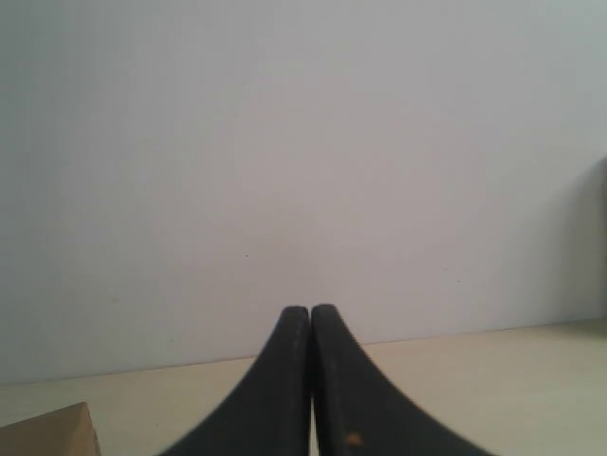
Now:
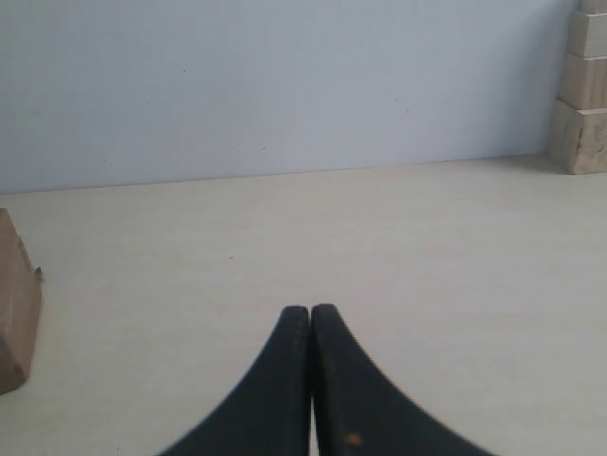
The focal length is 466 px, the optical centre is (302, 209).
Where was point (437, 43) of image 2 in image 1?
[475, 220]
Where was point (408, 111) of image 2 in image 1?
[457, 282]
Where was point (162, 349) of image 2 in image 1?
out of view
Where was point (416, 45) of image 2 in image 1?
[456, 223]
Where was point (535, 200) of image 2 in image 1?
[605, 373]
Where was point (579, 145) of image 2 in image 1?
out of view
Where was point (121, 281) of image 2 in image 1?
out of view
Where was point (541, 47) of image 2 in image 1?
[577, 219]
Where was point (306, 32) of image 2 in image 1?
[353, 218]
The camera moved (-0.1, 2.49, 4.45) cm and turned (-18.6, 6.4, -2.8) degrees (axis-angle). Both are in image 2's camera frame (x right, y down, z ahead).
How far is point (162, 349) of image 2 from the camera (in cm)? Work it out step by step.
In image 1: out of view, so can't triangulate
Estimated depth ≈ 40.2 cm
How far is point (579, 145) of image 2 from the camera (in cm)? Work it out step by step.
In image 1: out of view, so can't triangulate
Estimated depth ≈ 59.5 cm
